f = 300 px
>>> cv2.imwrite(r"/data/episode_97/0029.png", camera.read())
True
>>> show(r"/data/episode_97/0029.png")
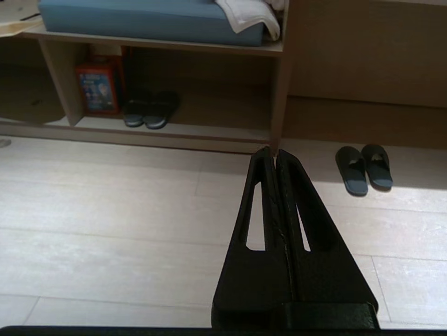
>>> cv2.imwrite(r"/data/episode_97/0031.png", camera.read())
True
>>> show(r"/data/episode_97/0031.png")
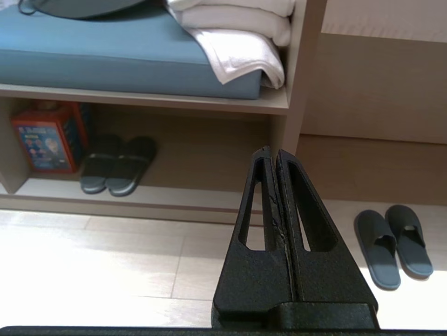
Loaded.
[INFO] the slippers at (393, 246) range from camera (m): 0.86
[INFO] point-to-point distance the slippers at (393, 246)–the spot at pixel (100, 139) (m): 1.04
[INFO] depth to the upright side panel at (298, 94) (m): 0.65
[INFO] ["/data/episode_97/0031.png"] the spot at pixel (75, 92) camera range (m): 0.72
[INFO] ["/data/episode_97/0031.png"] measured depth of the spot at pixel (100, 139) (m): 1.11
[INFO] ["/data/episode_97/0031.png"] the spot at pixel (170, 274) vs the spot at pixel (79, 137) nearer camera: spot at pixel (170, 274)
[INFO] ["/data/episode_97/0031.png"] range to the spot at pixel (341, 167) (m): 1.15
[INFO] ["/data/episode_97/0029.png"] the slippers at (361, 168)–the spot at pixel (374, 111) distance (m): 0.51
